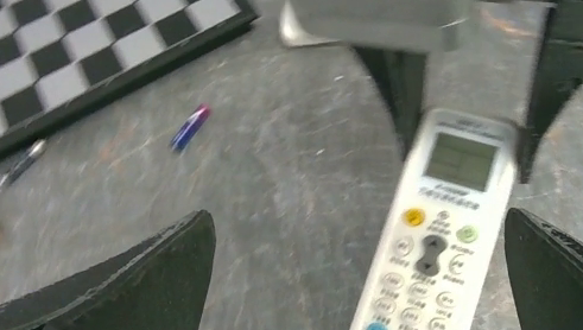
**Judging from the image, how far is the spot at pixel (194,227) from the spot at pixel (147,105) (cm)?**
about 35 cm

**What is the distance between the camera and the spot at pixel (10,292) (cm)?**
about 41 cm

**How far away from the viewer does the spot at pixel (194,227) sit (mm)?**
about 135 mm

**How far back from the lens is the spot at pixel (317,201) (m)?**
about 0.39 m

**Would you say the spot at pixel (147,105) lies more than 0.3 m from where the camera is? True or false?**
true

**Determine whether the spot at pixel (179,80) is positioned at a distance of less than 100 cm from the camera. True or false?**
true

